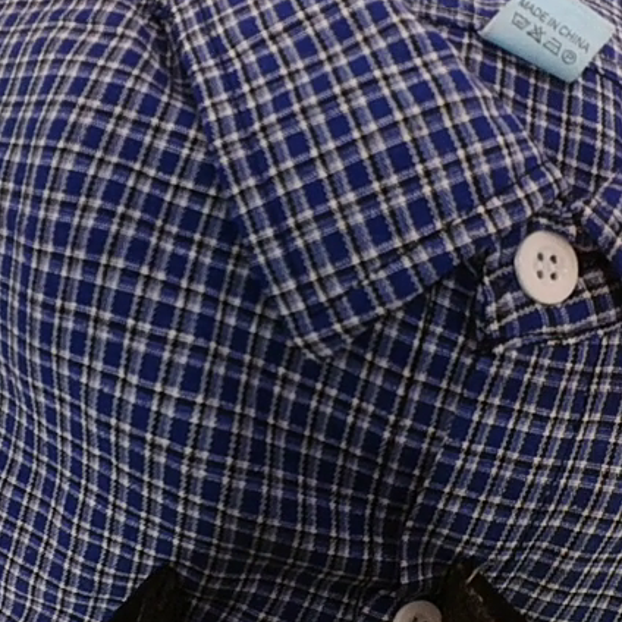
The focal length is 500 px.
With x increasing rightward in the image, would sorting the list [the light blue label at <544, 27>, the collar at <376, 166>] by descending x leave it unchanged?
yes
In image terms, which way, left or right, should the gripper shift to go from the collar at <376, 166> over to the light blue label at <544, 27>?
right
